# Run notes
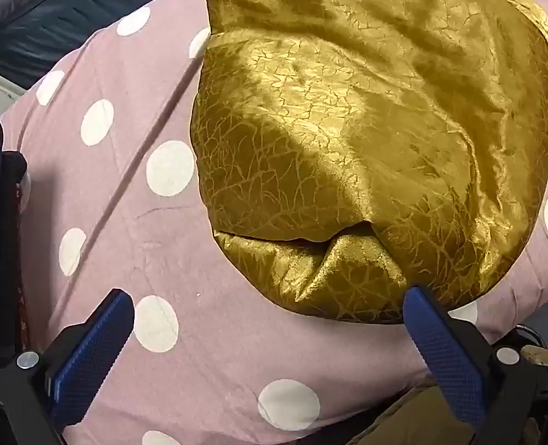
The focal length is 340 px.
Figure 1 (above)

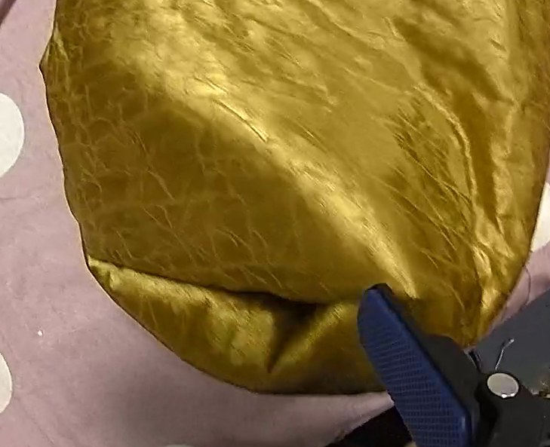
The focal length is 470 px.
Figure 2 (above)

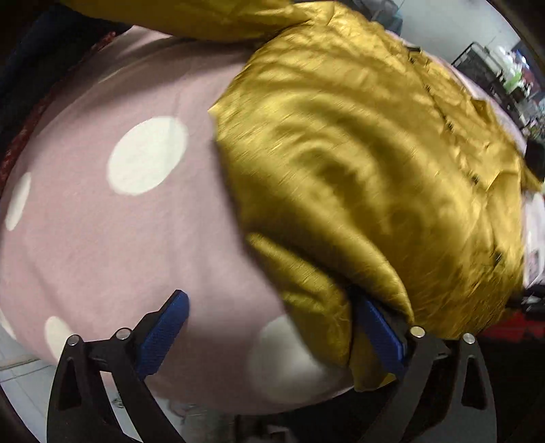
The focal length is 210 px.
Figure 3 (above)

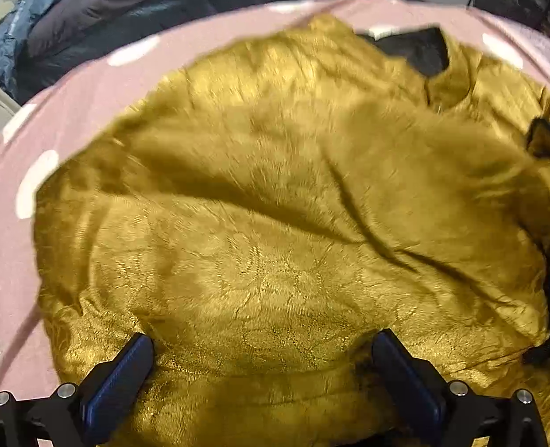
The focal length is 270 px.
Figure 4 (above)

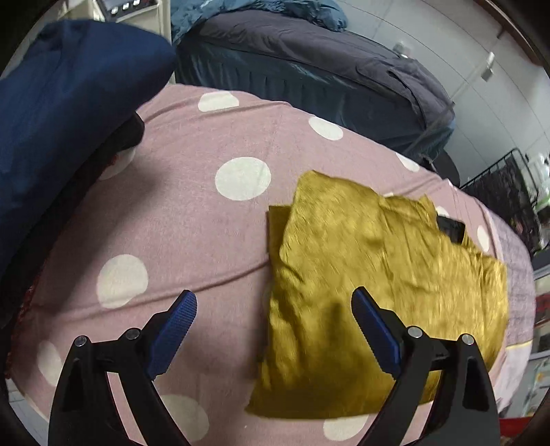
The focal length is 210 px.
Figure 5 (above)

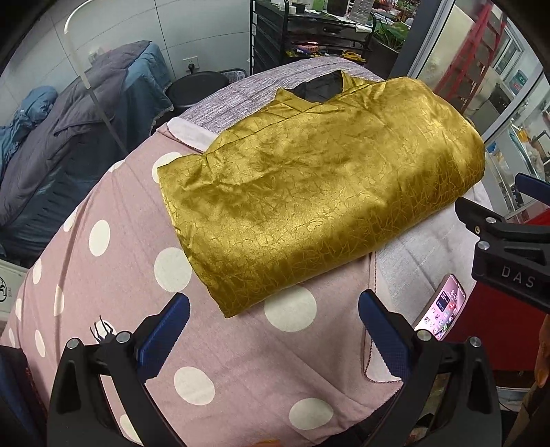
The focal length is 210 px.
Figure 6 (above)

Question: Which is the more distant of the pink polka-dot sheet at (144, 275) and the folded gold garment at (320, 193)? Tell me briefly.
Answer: Farther: the pink polka-dot sheet

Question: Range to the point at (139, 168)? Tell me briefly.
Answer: Approximately 36.1 cm.

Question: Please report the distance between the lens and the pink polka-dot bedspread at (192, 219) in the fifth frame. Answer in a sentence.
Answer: I'd say 23.5 cm.

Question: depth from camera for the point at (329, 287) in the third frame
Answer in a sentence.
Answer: It's 10.6 cm away.

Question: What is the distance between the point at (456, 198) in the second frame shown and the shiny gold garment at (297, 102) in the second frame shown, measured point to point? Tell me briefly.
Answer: About 9.4 cm.

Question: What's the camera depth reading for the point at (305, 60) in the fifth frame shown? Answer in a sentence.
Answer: I'd say 64.7 cm.

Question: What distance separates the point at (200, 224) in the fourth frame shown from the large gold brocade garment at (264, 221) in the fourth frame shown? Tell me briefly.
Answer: 2.9 cm

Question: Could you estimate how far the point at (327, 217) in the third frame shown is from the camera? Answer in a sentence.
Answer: It's about 9.6 cm away.

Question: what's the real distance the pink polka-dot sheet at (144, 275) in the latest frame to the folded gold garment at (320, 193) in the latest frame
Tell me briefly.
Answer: roughly 29.7 cm

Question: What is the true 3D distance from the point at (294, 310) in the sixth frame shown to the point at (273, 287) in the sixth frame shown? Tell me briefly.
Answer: About 7.5 cm.

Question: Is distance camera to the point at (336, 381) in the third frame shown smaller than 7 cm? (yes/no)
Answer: No.

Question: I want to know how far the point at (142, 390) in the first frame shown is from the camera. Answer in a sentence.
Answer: It's roughly 36.1 cm from the lens.

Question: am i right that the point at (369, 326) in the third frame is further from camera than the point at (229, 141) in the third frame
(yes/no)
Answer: No.

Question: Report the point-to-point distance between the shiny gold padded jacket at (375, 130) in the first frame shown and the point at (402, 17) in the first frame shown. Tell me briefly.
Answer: Straight line: 11.9 cm.

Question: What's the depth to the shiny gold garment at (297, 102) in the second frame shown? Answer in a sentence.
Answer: The depth is 17.6 cm.

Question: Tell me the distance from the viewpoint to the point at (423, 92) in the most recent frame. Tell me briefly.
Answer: Somewhere near 27.0 cm.

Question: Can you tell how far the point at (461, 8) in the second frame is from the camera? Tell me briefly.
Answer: Close to 21.9 cm.

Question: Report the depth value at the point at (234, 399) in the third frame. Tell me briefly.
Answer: Around 11.5 cm.

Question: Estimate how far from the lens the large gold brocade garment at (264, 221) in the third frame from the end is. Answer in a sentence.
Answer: It's 11.9 cm away.

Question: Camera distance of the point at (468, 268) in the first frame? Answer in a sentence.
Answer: I'd estimate 16.4 cm.

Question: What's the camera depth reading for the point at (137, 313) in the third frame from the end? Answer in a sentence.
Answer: The point at (137, 313) in the third frame from the end sits about 10.8 cm away.

